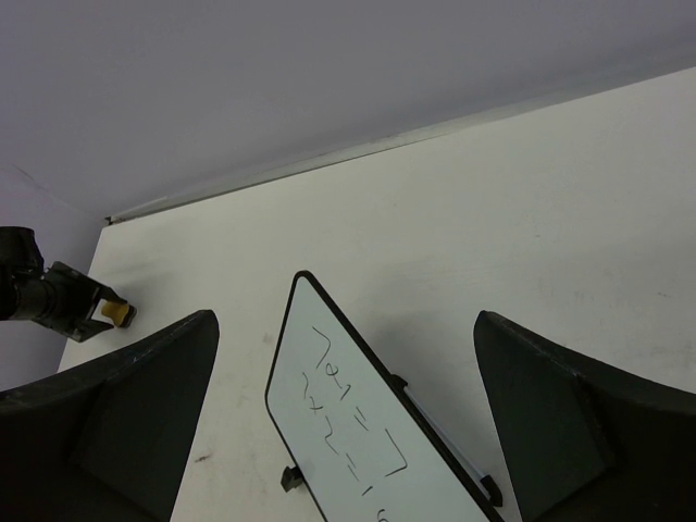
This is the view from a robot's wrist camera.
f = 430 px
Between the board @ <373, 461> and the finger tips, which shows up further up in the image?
The finger tips
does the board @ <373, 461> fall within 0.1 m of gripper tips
No
